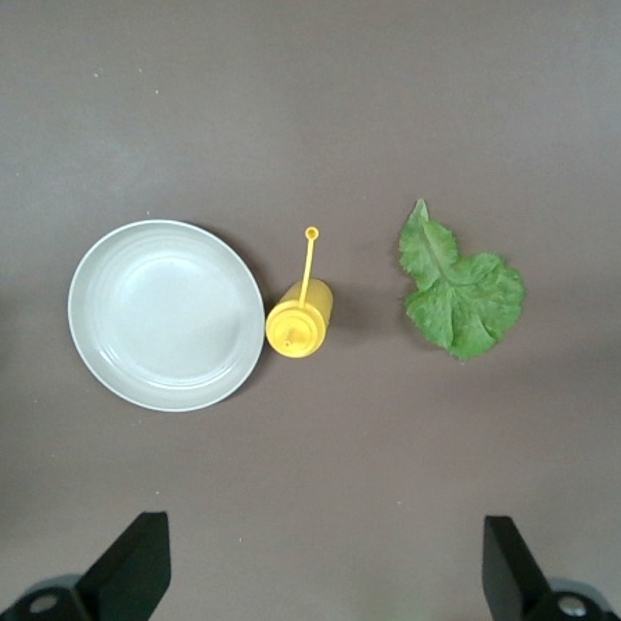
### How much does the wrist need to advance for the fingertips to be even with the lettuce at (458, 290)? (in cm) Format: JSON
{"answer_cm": 40.3}

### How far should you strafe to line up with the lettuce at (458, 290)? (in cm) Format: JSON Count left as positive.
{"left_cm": -11.0}

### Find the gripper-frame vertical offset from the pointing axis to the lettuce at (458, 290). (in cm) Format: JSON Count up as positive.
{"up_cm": 5.8}

